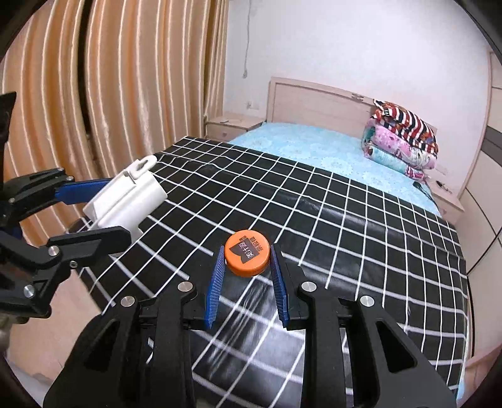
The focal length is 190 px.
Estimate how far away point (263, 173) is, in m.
0.452
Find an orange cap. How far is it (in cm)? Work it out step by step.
Location: (246, 249)
Opposite edges: (224, 253), (269, 253)
Size in the image = 269 - 224 = 45 px
Physical size ≈ 2.8 cm
Depth = focal length * physical size / size in the image = 190 * 2.8 / 45 = 11.8 cm
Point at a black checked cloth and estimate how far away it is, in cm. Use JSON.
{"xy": [356, 240], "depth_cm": 30.2}
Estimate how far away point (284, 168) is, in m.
0.473
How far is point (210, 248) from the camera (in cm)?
28.5
